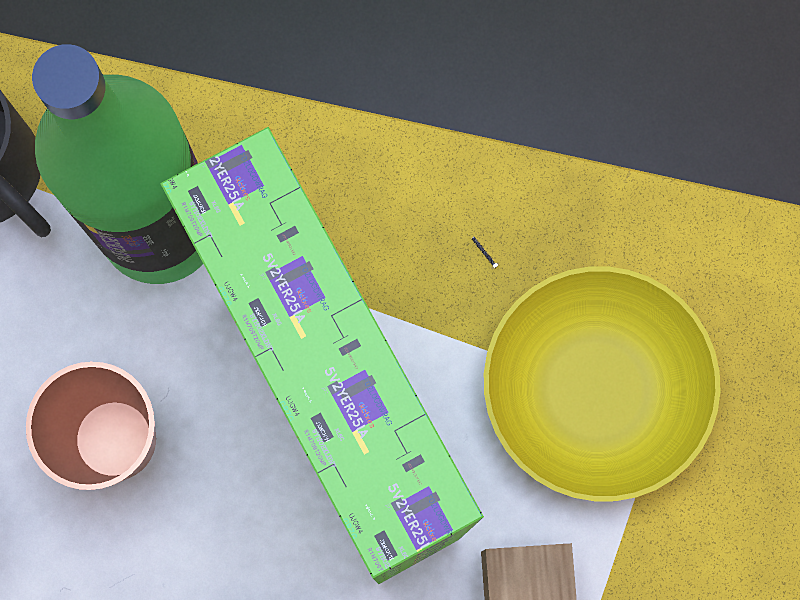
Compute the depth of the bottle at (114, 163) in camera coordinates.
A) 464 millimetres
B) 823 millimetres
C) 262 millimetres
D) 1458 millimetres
B
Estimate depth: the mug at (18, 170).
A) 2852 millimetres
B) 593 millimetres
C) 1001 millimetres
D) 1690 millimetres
C
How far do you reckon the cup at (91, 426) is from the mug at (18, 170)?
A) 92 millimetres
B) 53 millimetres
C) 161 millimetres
C
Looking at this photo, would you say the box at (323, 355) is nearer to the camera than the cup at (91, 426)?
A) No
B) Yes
B
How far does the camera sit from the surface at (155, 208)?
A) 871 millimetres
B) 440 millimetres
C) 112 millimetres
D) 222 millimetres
A
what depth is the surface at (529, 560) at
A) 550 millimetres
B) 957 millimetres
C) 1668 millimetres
B
